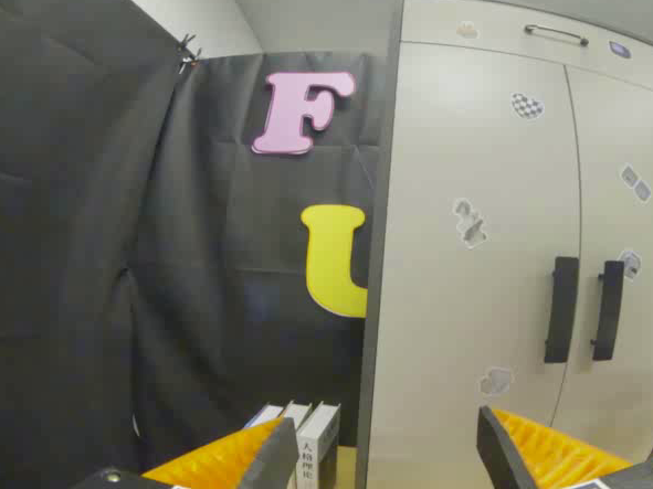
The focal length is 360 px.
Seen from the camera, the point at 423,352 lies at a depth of 41 cm.
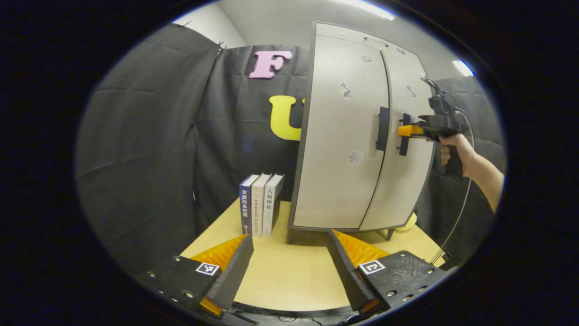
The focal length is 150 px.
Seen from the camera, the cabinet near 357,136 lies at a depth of 40 cm.
